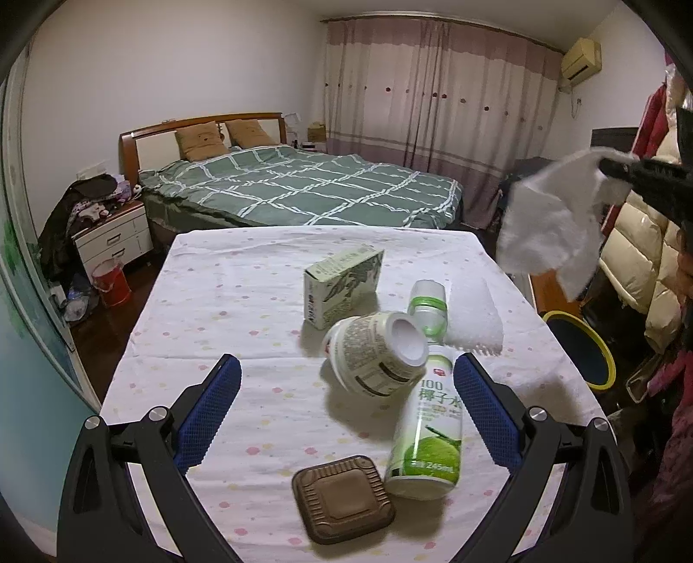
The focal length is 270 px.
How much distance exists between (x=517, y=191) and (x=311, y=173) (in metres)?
1.72

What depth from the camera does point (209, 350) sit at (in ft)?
0.89

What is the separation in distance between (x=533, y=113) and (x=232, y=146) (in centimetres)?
317.5

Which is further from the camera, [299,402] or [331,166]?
[331,166]

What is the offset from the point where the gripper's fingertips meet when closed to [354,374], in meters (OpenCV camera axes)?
(0.010, 0.040, 0.087)

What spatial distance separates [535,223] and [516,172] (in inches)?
95.18

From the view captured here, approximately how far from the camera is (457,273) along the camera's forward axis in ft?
1.50

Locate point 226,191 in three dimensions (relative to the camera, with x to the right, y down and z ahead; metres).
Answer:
(-0.645, -0.517, 1.306)

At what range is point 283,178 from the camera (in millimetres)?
1593

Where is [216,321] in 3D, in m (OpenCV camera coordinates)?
(-0.161, 0.045, 0.309)

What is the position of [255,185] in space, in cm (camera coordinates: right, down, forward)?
(-51.9, -58.9, 142.8)

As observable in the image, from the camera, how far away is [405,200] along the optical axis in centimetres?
133.6

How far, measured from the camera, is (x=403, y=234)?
1.717ft

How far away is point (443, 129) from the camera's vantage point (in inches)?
97.14

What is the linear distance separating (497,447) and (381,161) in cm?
332.0

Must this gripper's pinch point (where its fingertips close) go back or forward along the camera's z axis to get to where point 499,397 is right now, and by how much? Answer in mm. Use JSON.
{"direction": "back", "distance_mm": 56}

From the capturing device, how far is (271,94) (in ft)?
7.77

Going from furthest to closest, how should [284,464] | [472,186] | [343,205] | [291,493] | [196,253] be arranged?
1. [472,186]
2. [343,205]
3. [196,253]
4. [284,464]
5. [291,493]

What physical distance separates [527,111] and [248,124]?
2.96m

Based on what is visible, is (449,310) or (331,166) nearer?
(449,310)

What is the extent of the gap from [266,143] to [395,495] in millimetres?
2817

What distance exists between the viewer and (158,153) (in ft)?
5.12

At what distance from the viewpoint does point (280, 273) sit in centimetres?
40.5

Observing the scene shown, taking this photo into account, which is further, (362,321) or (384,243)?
(384,243)

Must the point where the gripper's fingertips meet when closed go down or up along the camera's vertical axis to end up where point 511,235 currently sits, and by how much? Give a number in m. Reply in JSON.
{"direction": "up", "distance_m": 0.088}

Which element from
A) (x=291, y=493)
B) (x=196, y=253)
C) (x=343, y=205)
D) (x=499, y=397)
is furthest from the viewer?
(x=343, y=205)

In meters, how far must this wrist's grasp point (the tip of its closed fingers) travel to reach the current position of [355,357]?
0.09
